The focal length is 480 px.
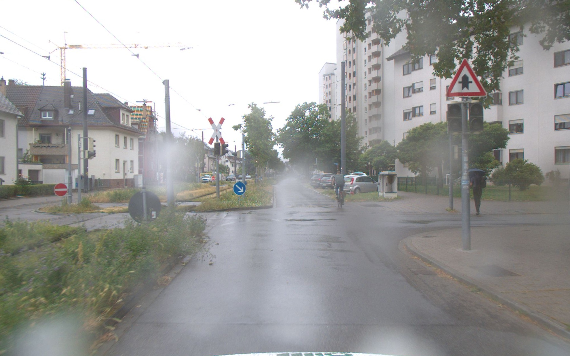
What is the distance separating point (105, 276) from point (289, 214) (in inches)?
664

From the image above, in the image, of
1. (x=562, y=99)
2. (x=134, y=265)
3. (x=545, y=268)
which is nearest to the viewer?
(x=134, y=265)

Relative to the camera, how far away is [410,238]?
452 inches

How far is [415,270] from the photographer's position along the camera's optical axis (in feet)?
26.7

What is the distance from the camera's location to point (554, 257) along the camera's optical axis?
844 cm

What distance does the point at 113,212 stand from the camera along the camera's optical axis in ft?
68.3

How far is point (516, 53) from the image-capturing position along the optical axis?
504 inches

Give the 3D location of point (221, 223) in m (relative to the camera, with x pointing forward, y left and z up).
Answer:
(22.28, 3.16, -2.16)

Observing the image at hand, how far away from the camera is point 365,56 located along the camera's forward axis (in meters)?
9.80

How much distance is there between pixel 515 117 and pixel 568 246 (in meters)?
41.5

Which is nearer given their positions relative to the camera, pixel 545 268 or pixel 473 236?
pixel 545 268

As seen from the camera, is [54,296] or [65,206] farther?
[65,206]

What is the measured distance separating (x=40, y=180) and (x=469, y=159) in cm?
3788

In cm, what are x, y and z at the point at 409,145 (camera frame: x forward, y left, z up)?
(3763, -943, 219)

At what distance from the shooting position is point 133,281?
19.3 feet

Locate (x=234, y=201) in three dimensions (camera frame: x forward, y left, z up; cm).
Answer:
(2157, 247, -115)

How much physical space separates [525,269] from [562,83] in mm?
42221

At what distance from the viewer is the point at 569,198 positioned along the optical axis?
81.4 ft

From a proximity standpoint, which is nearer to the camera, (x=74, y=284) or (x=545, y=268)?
(x=74, y=284)

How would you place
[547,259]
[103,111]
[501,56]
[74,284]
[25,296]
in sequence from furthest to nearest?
[103,111]
[501,56]
[547,259]
[74,284]
[25,296]

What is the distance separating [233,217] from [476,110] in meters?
36.6

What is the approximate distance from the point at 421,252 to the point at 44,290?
709cm

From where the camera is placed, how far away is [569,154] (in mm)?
43232
